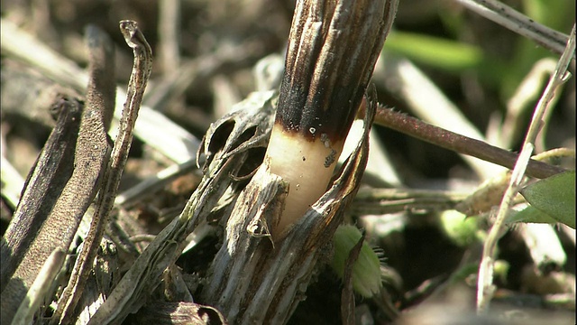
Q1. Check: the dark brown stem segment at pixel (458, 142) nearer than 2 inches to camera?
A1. No

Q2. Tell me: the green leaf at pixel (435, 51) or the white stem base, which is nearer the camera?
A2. The white stem base

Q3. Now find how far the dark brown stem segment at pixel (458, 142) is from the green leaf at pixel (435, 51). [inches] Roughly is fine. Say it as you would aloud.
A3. Two inches

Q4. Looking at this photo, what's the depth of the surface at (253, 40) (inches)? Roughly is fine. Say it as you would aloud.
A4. Seven inches

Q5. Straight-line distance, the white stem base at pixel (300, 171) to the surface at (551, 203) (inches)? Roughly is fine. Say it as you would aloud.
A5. One inch

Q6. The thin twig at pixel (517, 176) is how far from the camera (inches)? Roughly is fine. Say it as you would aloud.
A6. Four inches

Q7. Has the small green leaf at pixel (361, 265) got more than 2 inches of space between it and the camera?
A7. Yes

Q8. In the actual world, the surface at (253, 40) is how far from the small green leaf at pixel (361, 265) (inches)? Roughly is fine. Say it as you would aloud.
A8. Three inches

